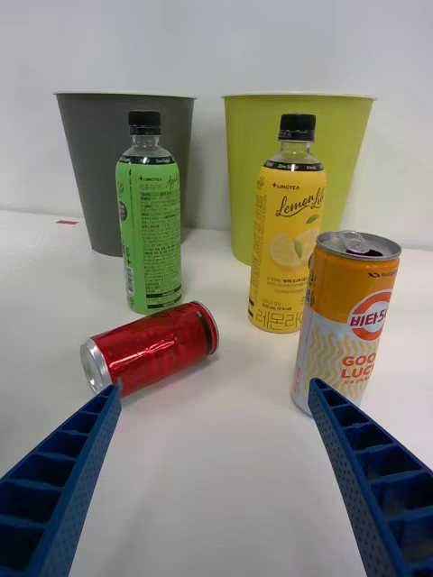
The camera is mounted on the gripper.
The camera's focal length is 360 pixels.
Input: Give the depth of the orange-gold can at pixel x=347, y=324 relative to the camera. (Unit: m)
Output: 0.221 m
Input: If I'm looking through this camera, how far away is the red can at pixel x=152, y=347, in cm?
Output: 27.1 cm
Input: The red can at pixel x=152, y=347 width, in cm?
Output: 5.2 cm
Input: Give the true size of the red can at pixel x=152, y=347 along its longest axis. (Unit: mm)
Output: 110 mm
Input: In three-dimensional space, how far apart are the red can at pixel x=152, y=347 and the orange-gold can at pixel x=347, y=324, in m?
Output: 0.142 m
